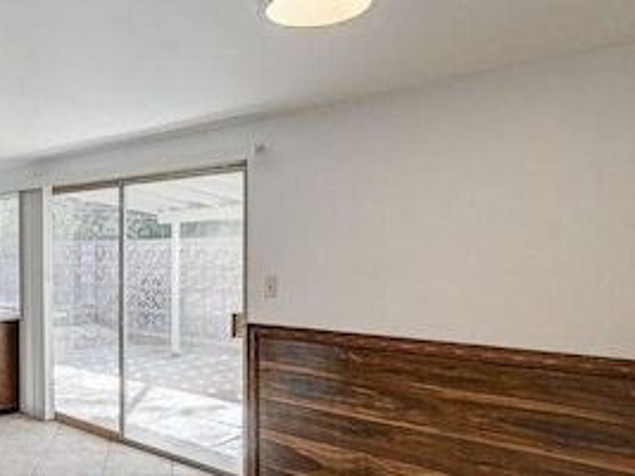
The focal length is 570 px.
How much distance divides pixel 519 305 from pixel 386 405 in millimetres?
803

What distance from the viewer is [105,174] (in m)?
4.12

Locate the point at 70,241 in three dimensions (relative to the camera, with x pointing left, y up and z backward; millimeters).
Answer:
(2156, -27, -4563)

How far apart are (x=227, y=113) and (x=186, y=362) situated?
215 cm

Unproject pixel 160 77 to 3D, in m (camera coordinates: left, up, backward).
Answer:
(0.75, 0.76, -2.60)

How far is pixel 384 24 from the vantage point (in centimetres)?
229

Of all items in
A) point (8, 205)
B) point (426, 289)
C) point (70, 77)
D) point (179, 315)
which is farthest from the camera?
point (8, 205)

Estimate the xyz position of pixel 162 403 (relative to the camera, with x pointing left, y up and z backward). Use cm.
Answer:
(134, -143, -467)

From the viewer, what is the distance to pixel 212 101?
3.08 m

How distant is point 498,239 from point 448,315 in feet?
1.38

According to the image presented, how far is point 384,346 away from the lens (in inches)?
125

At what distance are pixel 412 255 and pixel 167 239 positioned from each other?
1.88 meters

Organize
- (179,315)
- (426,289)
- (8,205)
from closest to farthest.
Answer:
(426,289) → (179,315) → (8,205)

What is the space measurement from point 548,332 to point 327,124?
4.88 feet

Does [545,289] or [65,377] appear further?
[65,377]

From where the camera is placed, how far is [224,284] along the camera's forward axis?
396cm

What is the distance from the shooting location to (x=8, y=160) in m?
4.51

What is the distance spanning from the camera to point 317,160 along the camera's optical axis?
340 centimetres

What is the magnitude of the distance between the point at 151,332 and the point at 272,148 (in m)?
1.79

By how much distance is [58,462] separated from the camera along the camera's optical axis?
11.6 feet

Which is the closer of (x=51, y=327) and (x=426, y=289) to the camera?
(x=426, y=289)

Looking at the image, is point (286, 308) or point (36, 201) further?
point (36, 201)

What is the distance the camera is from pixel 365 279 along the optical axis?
10.7 ft
